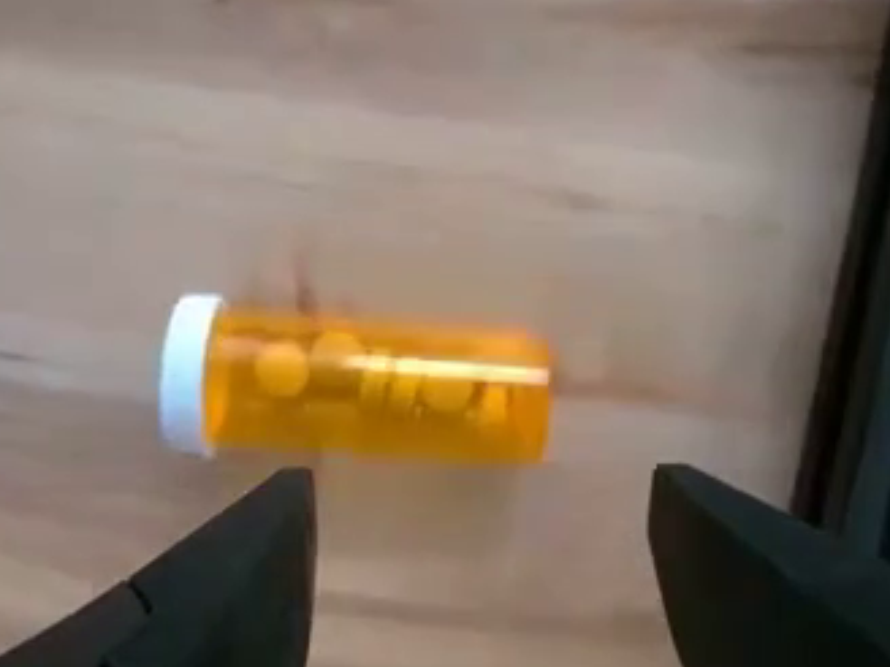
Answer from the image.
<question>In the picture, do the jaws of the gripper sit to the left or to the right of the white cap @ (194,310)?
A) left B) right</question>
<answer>B)</answer>
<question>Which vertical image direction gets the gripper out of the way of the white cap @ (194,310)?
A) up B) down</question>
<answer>B)</answer>
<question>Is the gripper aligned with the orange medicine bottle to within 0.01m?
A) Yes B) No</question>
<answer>B)</answer>
